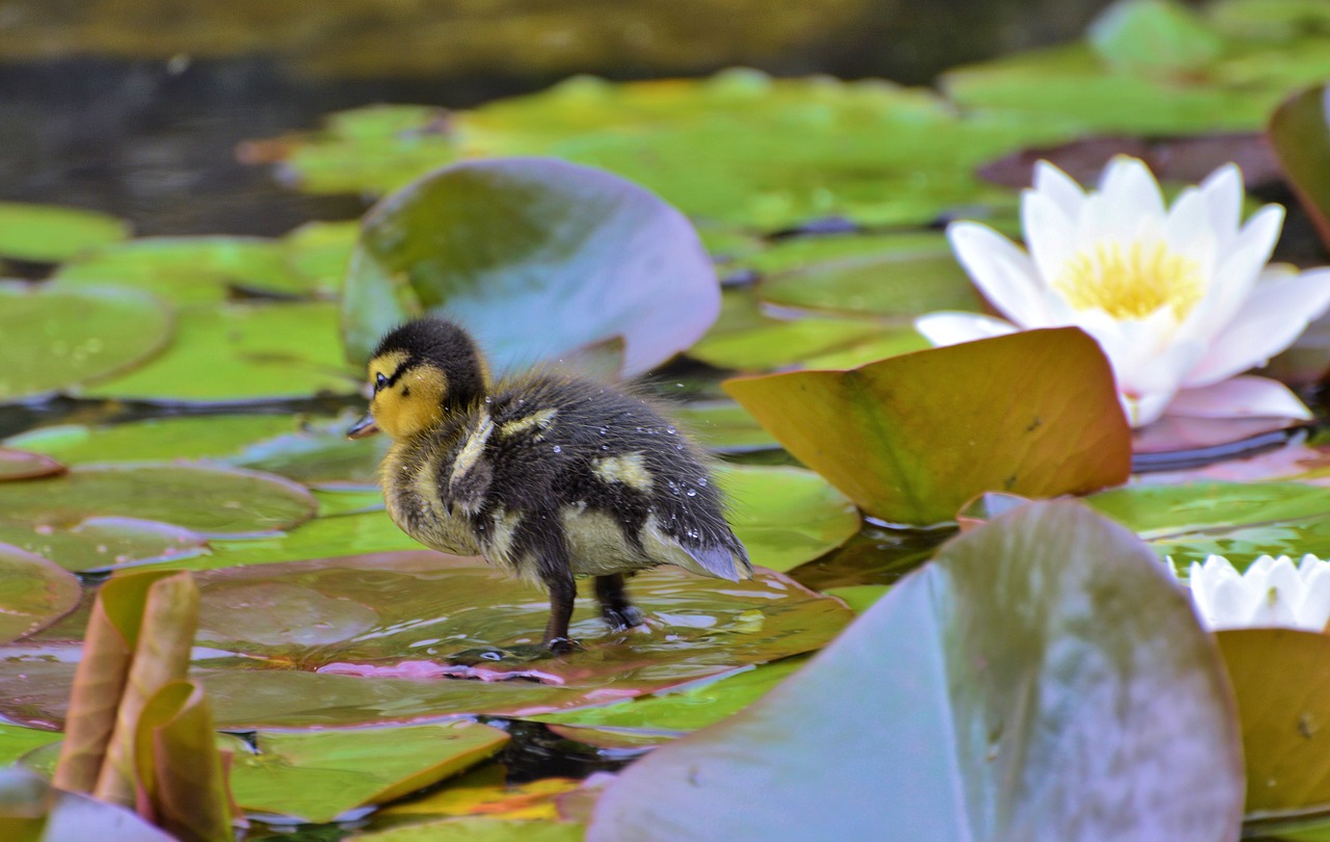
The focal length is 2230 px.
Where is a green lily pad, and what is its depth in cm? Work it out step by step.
Position in the image: (975, 710)
Endpoints: (603, 795), (1220, 662)
Size in pixels = sqrt((1220 - 603)^2 + (795 - 662)^2) = 631 px
Actual size ≈ 15.4 cm
Depth = focal length * actual size / size in pixels = 2230 * 15.4 / 631 = 54.4 cm
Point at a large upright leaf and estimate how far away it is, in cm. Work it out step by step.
Position in the image: (953, 424)
Endpoints: (725, 389), (1124, 420)
Size in pixels = sqrt((1124 - 725)^2 + (420 - 389)^2) = 400 px
Actual size ≈ 12.7 cm
Depth = focal length * actual size / size in pixels = 2230 * 12.7 / 400 = 70.8 cm
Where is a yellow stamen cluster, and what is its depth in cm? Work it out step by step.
Position in the image: (1131, 281)
Endpoints: (1054, 281), (1202, 282)
Size in pixels = sqrt((1202 - 1054)^2 + (282 - 281)^2) = 148 px
Actual size ≈ 5.5 cm
Depth = focal length * actual size / size in pixels = 2230 * 5.5 / 148 = 82.9 cm
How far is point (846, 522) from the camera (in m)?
0.746
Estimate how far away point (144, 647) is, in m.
0.548
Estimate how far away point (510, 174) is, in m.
0.880
